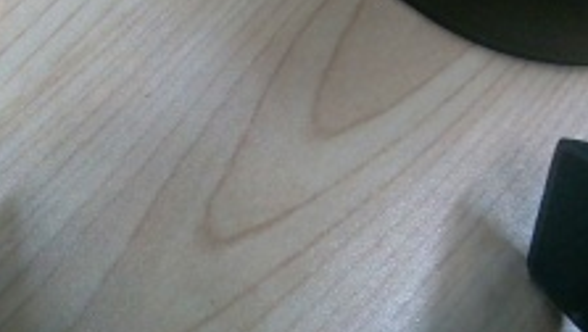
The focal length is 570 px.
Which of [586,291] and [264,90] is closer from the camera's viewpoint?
[586,291]

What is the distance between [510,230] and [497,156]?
0.01 meters

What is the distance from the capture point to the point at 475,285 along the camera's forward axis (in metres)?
0.10

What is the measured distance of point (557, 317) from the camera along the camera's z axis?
0.332 ft

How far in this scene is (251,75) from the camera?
4.30 inches

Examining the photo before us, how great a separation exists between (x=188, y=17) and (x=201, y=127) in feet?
0.08

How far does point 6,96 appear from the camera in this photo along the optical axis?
9.9 centimetres

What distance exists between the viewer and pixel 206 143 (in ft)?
0.34

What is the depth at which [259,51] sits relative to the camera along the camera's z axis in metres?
0.11

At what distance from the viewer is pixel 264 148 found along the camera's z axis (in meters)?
0.10

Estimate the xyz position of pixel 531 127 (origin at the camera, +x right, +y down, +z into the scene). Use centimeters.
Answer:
(4.3, -0.7, 11.4)

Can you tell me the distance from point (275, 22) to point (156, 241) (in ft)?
0.16

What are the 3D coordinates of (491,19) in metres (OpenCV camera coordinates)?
(0.036, -0.027, 0.112)

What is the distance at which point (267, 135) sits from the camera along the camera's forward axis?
0.10 m

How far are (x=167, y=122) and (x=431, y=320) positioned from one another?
0.06 metres

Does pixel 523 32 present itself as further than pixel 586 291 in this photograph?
Yes

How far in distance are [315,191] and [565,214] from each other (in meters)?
0.04

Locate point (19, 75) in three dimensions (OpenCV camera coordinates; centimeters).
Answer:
(-5.2, -1.7, 10.1)

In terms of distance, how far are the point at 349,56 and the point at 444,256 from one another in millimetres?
41

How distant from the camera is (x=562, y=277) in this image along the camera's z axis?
0.285ft
